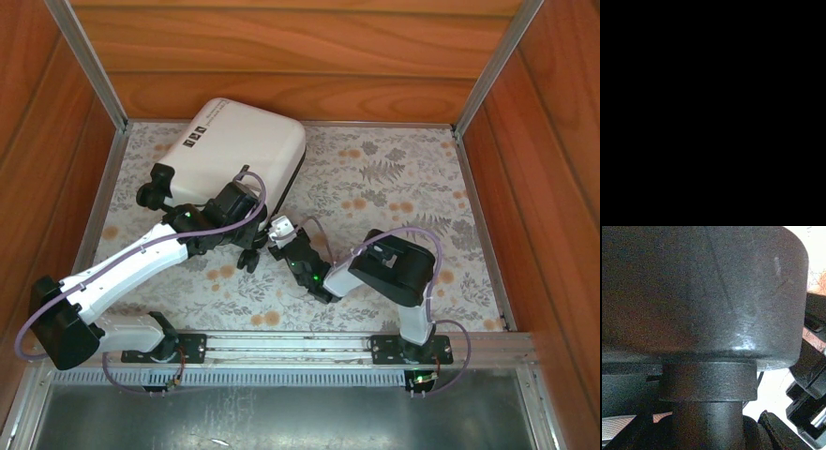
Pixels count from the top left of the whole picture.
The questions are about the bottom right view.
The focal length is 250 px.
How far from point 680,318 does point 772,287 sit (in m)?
0.024

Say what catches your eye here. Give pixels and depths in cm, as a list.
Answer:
- black wheel (651, 290): 5.5 cm
- stem (704, 423): 6.7 cm

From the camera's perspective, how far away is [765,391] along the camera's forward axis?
0.266 meters

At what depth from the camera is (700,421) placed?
6.7cm

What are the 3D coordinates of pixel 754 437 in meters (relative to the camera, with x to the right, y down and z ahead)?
(0.012, 0.030, 0.076)

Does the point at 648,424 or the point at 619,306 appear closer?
the point at 619,306

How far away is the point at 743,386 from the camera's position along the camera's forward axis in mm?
68

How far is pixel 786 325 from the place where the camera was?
0.065m

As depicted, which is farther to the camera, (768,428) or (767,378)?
(767,378)

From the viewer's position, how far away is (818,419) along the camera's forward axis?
0.142 m

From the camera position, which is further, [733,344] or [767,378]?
[767,378]

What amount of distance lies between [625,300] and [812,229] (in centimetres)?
30.3

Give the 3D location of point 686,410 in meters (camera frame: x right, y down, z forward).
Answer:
(-0.008, 0.020, 0.068)

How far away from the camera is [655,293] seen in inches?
2.19

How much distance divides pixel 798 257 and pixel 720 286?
0.077ft

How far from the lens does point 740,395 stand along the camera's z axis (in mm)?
68

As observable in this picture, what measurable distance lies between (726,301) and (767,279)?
0.039ft

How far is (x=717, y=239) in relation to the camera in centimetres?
5.6
